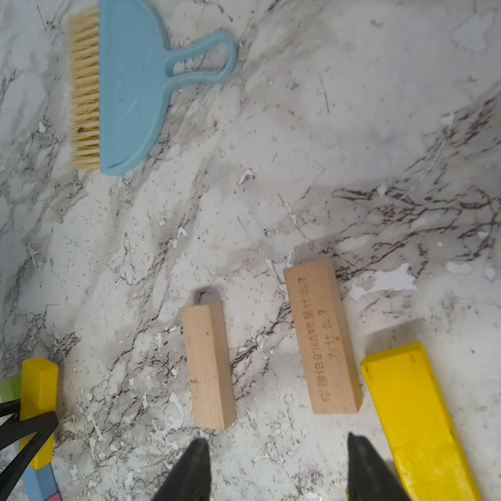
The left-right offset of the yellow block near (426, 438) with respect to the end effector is 7.1 cm to the right.
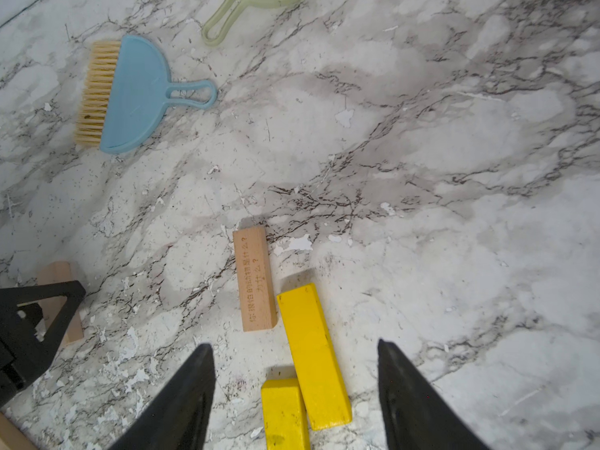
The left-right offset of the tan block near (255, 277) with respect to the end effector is 2.8 cm to the left.
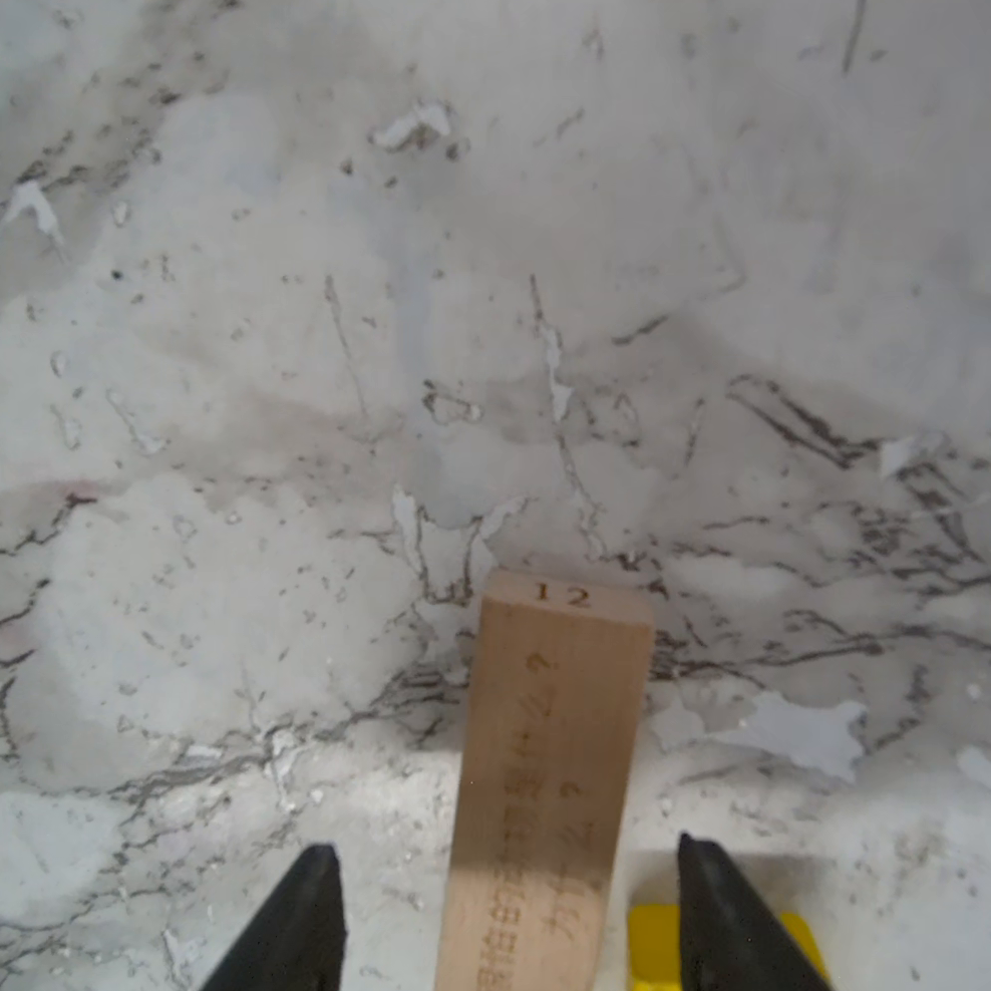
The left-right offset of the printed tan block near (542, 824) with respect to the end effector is 0.7 cm to the right.
